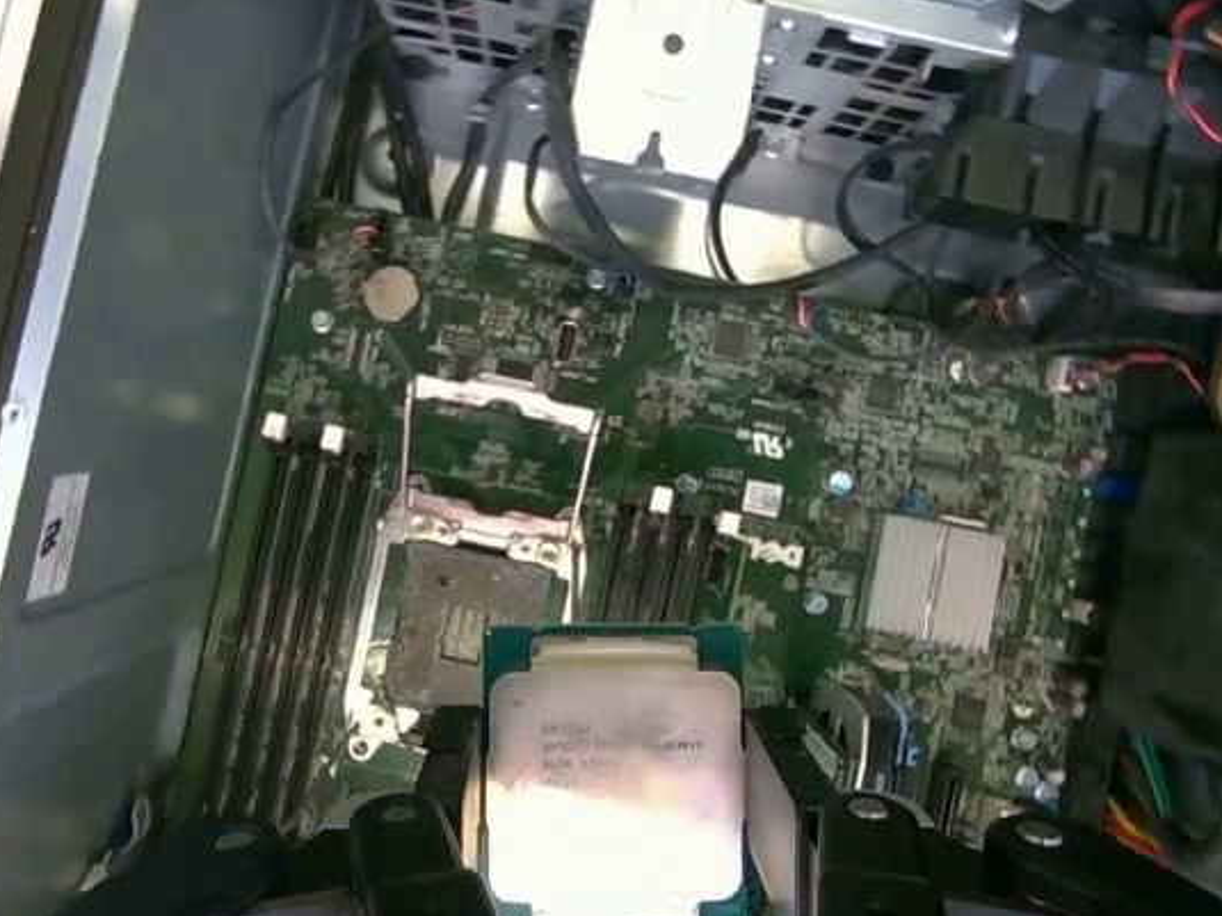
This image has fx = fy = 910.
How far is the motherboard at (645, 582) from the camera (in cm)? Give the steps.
Physical span ≈ 30.1 cm
Edge pixels: (236, 500), (1060, 665)
Span in the image = √((1060 - 236)² + (665 - 500)²) = 840 px
Depth = focal length · physical span / span in the image = 910 · 30.1 / 840 = 32.6 cm
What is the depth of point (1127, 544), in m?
0.298
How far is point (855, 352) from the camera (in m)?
0.326
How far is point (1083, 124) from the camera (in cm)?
25.6
